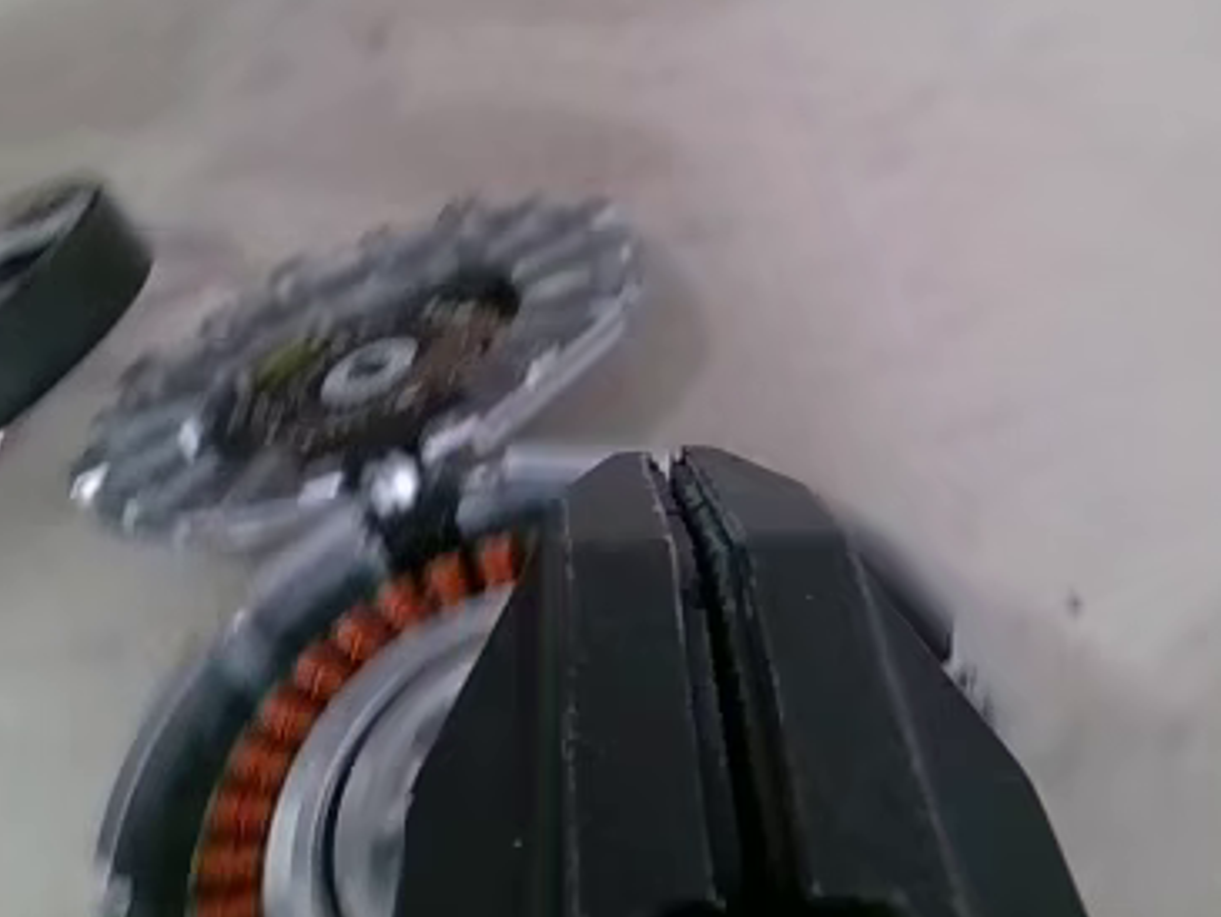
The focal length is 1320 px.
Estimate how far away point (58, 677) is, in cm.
17.6
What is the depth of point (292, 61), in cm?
27.9
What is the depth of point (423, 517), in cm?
14.9
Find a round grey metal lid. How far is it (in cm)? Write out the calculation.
Pixel: (419, 343)
Opposite edges: (76, 490), (636, 252)
Size in pixels = √((636 − 76)² + (490 − 252)²) = 608 px
Actual size ≈ 8.2 cm
Depth = focal length × actual size ÷ size in pixels = 1320 × 8.2 ÷ 608 = 17.8 cm
